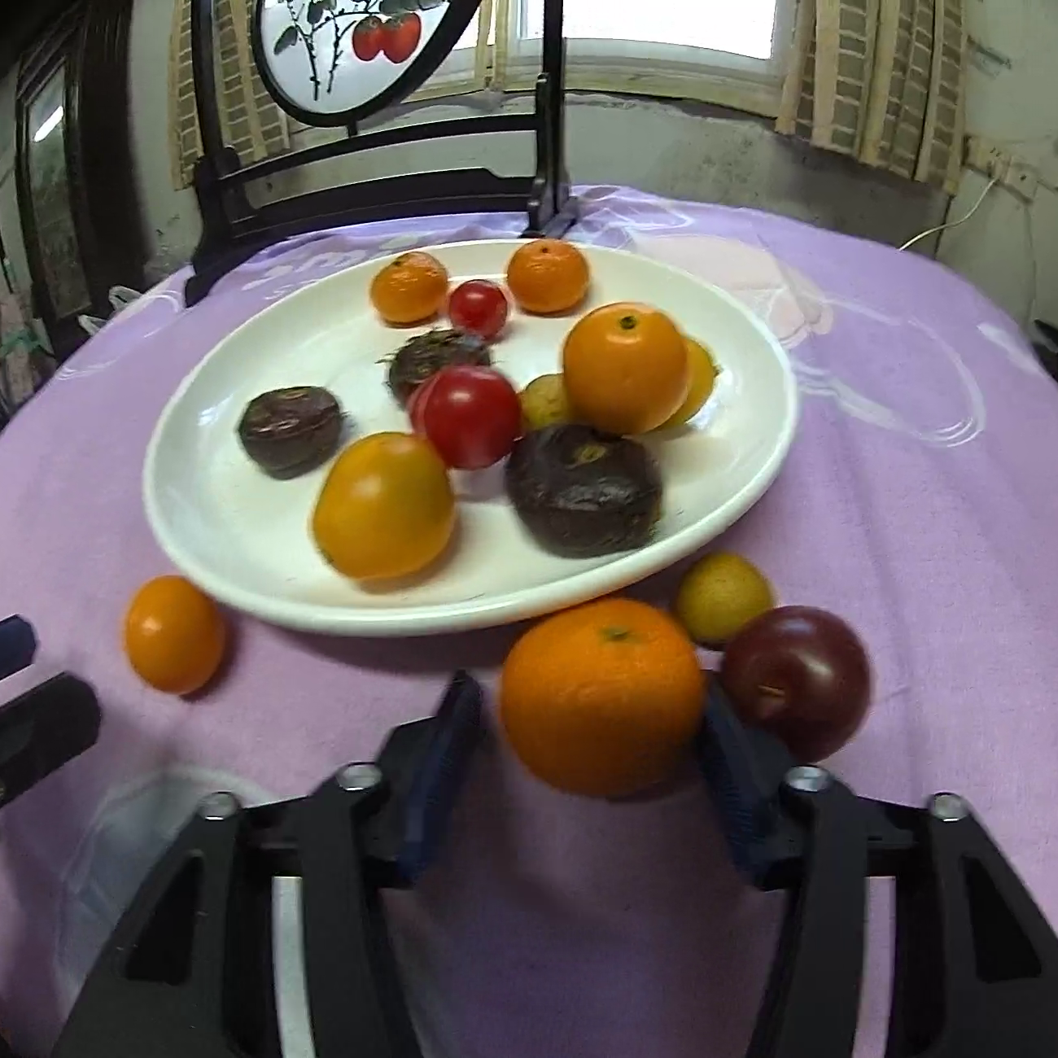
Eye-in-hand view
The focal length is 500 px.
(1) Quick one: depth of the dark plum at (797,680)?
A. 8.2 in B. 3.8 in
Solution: B
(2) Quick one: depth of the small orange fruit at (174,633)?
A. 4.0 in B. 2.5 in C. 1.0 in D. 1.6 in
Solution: A
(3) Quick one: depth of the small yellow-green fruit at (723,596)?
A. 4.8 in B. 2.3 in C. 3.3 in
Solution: A
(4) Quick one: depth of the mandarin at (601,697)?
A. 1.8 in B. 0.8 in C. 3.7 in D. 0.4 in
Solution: C
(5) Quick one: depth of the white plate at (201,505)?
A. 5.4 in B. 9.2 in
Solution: A
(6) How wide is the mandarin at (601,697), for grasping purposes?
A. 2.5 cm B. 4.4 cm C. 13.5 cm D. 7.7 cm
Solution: B
